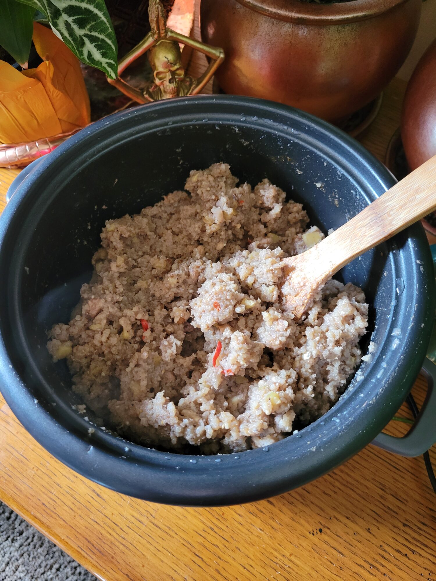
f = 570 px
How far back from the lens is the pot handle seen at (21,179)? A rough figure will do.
roughly 0.40 m
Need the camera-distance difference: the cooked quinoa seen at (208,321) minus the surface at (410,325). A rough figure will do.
roughly 0.05 m
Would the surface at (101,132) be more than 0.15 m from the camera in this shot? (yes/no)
yes
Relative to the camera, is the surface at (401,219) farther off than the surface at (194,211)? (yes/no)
no
